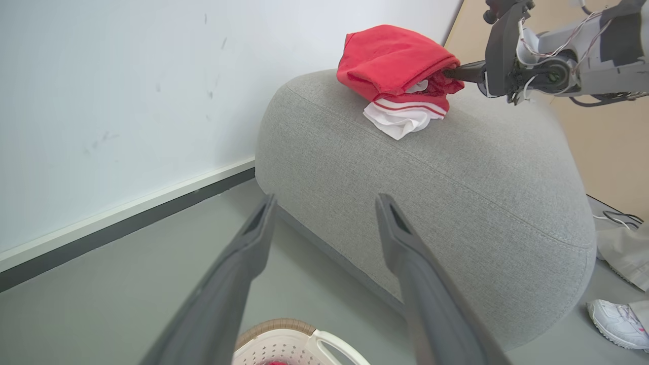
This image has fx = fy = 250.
Roughly how long would you say the red garment at 393,59 is, in millimeters?
191 millimeters

how far between the grey seat at 478,175 and the red garment at 393,59
I need it in millimeters.
189 millimeters

